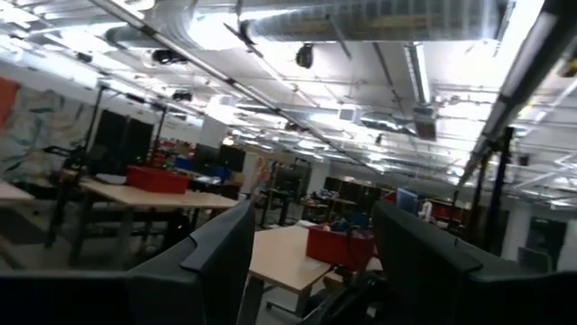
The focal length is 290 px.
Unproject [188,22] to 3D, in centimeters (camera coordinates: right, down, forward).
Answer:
(-106.3, -149.2, 303.3)

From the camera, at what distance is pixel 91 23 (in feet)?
11.936

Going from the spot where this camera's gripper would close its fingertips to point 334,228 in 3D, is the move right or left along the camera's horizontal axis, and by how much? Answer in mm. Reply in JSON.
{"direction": "right", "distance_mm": 316}

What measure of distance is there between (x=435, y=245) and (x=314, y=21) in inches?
108.39

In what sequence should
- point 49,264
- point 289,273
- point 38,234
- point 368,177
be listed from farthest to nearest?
point 368,177 → point 38,234 → point 49,264 → point 289,273

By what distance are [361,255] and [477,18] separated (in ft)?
5.698

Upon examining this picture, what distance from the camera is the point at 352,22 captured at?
2356mm

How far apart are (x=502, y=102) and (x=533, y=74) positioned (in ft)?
1.756

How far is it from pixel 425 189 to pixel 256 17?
390.8 centimetres

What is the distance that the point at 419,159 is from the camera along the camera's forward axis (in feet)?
16.962

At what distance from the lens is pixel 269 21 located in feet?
8.985

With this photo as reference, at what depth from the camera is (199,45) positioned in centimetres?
331.7

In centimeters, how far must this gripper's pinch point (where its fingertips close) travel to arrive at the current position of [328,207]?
529.5

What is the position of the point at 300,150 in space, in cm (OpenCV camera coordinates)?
(19.7, -28.5, 570.0)

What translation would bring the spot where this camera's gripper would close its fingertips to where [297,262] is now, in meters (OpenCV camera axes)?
(0.038, 0.609, 1.778)

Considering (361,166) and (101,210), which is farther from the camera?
(361,166)

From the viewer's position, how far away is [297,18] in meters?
2.559

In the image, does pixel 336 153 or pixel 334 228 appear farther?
pixel 336 153

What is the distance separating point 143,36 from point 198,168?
76.42 inches

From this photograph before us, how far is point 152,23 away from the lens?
308.3cm

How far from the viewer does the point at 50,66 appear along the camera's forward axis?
4.554m

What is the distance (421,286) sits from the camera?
0.075 m

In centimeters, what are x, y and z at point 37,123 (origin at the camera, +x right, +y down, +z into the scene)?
(-386.3, -63.7, 440.7)

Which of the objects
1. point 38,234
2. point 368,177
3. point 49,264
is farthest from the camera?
point 368,177

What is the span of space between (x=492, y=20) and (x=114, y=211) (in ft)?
12.234

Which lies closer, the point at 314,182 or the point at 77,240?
the point at 77,240

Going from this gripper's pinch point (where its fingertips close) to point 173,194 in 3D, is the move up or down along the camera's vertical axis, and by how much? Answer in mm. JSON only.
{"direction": "down", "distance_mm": 308}
